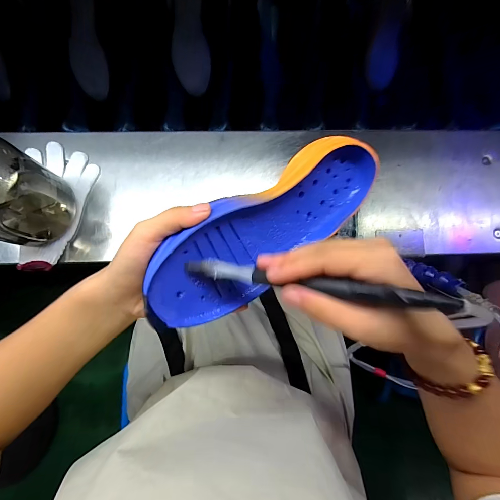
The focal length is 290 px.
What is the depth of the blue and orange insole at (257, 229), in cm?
26.4
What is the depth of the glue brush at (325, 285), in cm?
19.3
